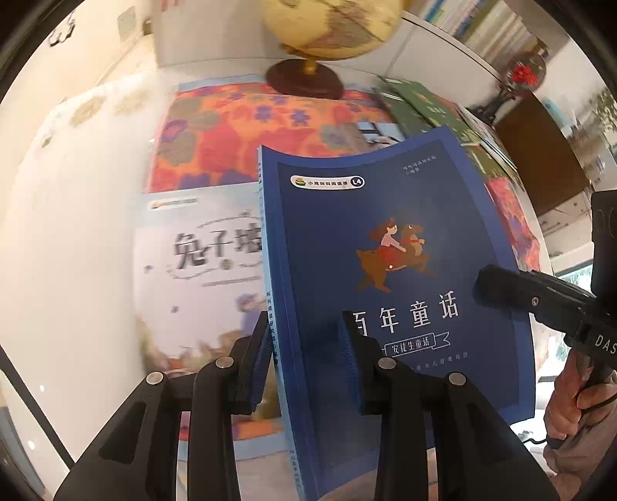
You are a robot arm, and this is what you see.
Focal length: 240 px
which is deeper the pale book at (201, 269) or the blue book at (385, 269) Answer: pale book
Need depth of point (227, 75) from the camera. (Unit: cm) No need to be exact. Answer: 29
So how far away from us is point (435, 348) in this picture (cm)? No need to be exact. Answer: 10
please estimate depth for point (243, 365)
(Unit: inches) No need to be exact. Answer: 3
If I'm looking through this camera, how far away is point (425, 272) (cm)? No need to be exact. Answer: 12
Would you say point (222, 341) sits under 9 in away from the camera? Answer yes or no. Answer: yes
